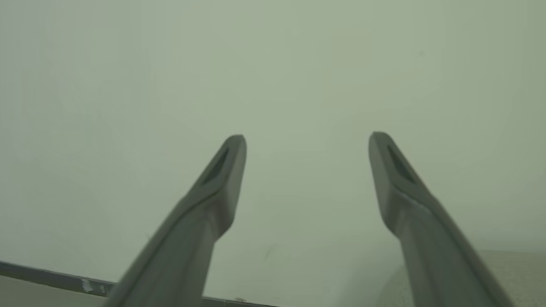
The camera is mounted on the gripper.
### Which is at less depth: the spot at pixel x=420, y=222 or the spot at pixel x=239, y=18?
The spot at pixel x=420, y=222.

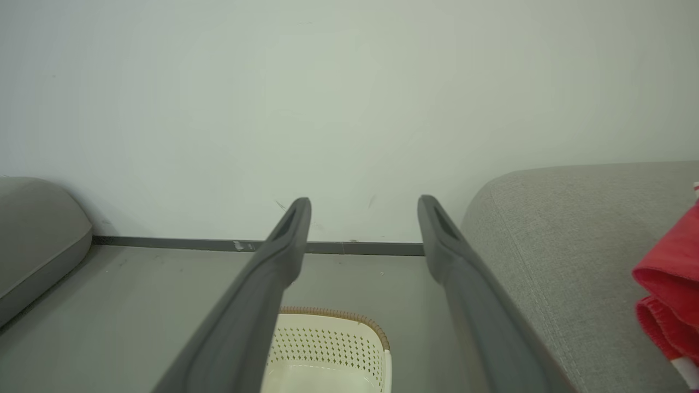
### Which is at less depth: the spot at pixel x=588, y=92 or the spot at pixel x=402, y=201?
The spot at pixel x=588, y=92.

